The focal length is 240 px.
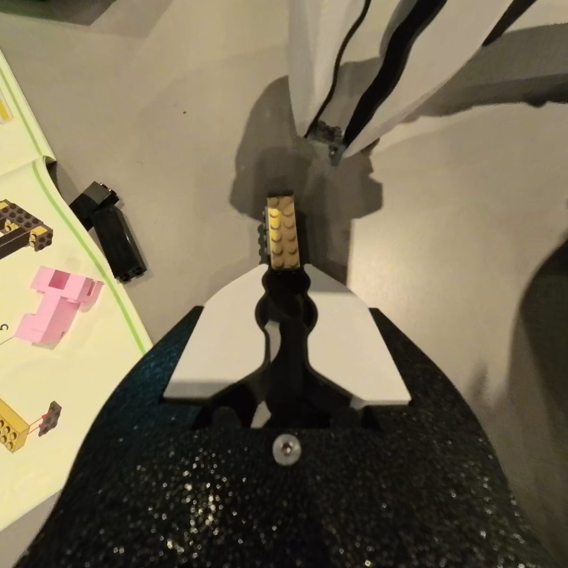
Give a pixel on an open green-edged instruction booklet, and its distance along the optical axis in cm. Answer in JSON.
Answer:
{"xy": [46, 353], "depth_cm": 13.4}

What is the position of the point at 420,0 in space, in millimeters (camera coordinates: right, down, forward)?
(47, -98, 82)

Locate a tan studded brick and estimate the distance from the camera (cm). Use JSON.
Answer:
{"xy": [282, 236], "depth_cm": 13.8}

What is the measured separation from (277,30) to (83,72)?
0.540 feet

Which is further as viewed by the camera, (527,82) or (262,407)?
(527,82)

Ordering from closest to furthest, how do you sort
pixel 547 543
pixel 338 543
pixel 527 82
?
pixel 338 543, pixel 547 543, pixel 527 82

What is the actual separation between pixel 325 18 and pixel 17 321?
0.675ft

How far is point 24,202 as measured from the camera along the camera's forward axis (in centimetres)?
14.1

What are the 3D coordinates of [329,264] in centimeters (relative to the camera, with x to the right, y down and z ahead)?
(2.8, -1.2, 14.9)

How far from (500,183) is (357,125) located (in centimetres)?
13.2

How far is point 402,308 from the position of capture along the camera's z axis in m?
0.141

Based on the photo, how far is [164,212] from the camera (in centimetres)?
15.9

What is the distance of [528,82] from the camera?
189mm

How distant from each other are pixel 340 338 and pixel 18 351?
0.177 metres

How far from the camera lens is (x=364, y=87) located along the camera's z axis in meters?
0.188

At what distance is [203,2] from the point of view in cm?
21.6

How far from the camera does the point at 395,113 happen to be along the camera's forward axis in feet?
0.317

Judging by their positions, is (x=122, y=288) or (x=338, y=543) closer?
(x=338, y=543)

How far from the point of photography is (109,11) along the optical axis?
21.3 cm
